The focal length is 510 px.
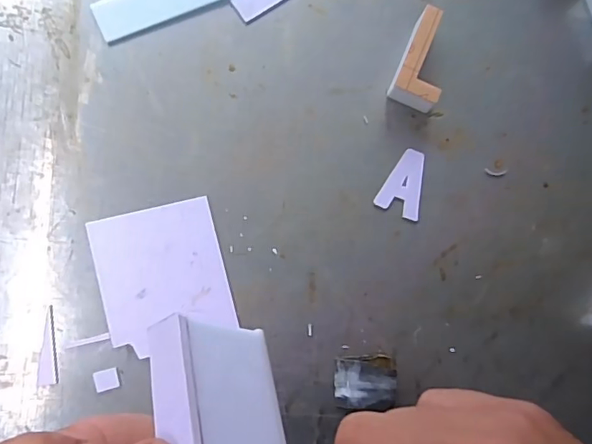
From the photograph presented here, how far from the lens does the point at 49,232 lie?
0.600 metres

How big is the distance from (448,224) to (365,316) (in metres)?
0.154

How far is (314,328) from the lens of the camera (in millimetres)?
599

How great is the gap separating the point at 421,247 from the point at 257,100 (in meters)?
0.272

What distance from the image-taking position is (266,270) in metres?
0.606

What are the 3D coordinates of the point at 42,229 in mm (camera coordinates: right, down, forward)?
(-291, 9, 600)

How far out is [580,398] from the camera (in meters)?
0.600

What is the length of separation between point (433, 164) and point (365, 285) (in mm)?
174

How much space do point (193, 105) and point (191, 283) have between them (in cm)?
21.6

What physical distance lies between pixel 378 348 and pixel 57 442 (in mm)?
479

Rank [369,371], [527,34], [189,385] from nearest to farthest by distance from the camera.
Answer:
[189,385]
[369,371]
[527,34]

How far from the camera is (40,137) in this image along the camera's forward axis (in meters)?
0.611

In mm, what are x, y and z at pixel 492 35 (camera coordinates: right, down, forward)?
(258, -244, 658)

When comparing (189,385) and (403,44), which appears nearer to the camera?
(189,385)

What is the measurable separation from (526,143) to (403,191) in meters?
0.179

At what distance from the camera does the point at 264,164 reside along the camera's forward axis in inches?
24.78

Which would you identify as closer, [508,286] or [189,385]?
[189,385]

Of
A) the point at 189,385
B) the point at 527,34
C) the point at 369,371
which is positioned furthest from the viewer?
the point at 527,34

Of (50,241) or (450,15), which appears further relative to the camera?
(450,15)

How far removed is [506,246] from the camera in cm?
62.6

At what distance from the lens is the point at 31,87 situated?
24.37 inches

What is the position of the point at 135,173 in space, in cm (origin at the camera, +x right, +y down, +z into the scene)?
(-19.0, -5.8, 61.4)

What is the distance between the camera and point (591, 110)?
665 mm
